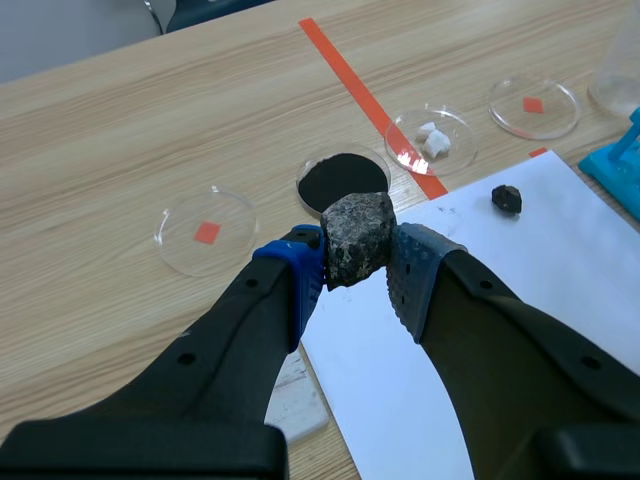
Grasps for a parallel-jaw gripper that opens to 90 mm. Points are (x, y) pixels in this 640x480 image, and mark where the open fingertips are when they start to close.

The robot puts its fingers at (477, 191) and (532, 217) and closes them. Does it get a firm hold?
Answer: Yes

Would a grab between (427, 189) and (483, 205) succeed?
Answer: No

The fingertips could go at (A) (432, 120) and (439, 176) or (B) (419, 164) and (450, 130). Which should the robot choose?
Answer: B

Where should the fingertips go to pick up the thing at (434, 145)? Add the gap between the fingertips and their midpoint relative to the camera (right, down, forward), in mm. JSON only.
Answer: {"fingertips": [[412, 168], [457, 126]], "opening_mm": 73, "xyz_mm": [107, -96, 374]}

